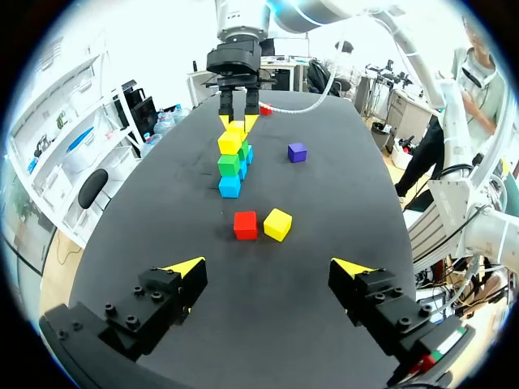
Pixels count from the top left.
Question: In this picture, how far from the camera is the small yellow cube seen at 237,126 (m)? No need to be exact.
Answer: 0.29

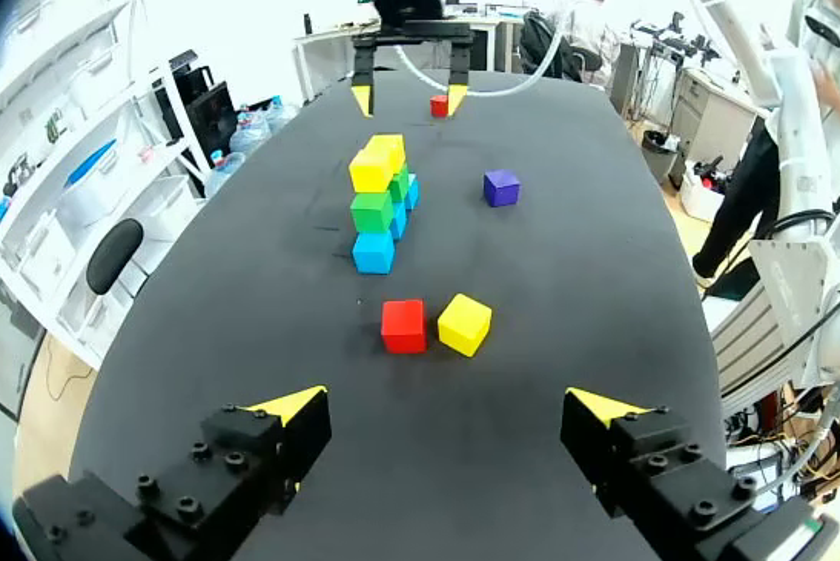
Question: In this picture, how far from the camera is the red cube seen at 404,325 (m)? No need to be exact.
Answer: 0.24

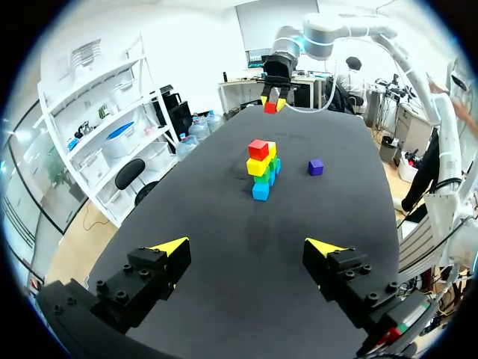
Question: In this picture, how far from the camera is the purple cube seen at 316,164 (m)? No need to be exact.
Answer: 0.37

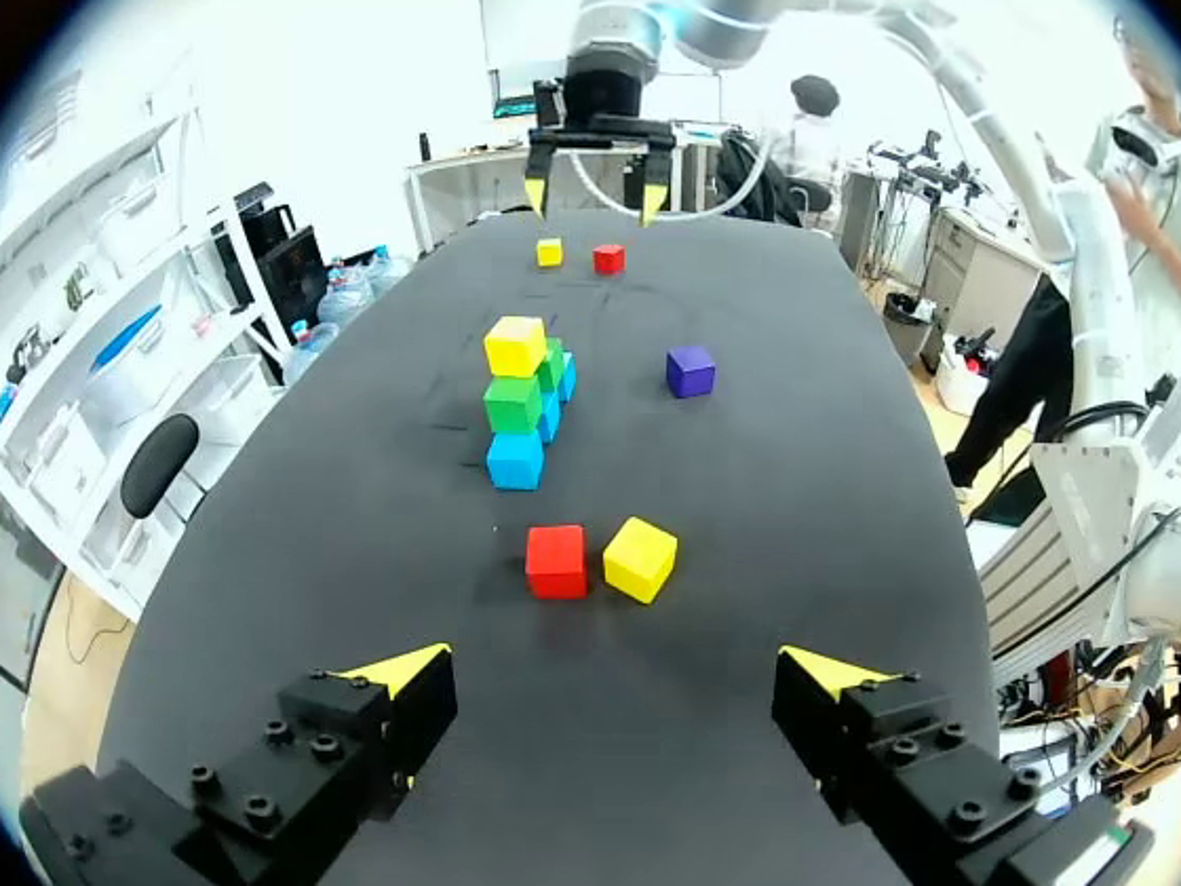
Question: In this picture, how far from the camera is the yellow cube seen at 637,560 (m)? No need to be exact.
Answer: 0.24

